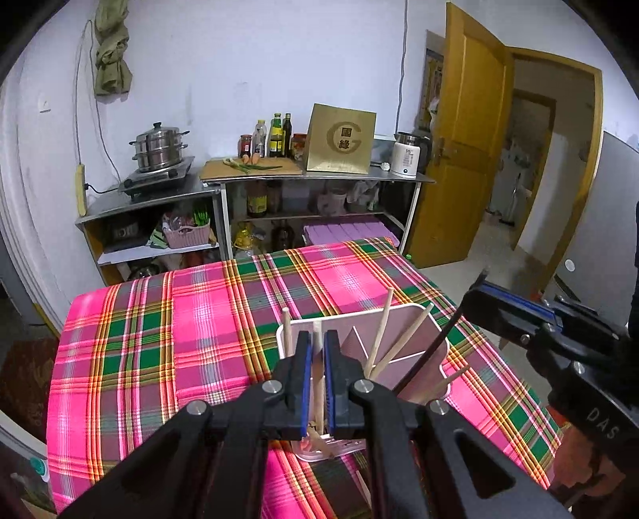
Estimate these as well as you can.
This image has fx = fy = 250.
Prompt: Tell me how far into the scene the spot at (388, 218) sits, measured from the camera.
Response: ~150.2 cm.

Prompt: Which is closer: the spot at (131, 178), the spot at (223, 388)?
Response: The spot at (223, 388).

Prompt: depth from camera for the spot at (247, 298)
Response: ~41.2 cm.

Prompt: Compute the norm of the vector from the spot at (247, 298) to the spot at (337, 387).
Response: ~35.6 cm.

Prompt: Estimate how far from the lens the spot at (251, 319) is.
Response: ~37.4 cm.

Prompt: Would you say the spot at (414, 139) is behind the spot at (337, 387), depth-wise, from the camera's view? Write 1 for yes and 0 for no.
Response: 1

Prompt: Using depth, how far is the spot at (388, 218) from the spot at (414, 139)?
Response: ~57.4 cm.

